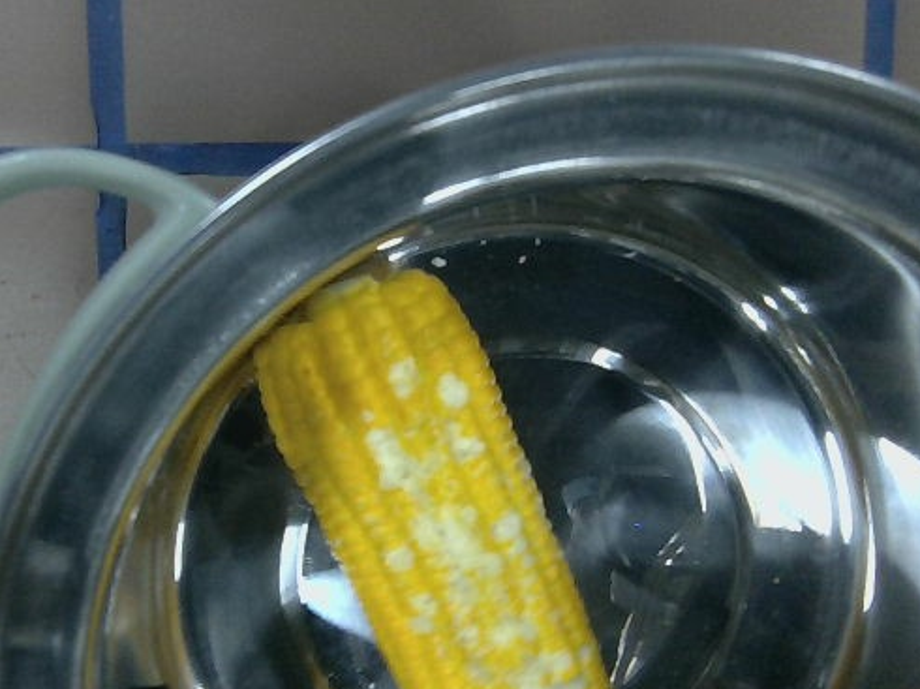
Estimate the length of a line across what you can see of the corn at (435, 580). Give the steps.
True size ≈ 4.6 cm
Edge pixels: (364, 608), (553, 534)
Size in the image = √((553 − 364)² + (608 − 534)²) = 203 px
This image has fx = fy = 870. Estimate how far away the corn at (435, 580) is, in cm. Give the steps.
Depth = focal length × true size ÷ size in the image = 870 × 4.6 ÷ 203 = 19.7 cm
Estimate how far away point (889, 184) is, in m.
0.153
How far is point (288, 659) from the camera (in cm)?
24.6
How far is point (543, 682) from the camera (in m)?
0.198
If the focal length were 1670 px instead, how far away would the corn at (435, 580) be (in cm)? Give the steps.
Depth = focal length × true size ÷ size in the image = 1670 × 4.6 ÷ 203 = 37.8 cm
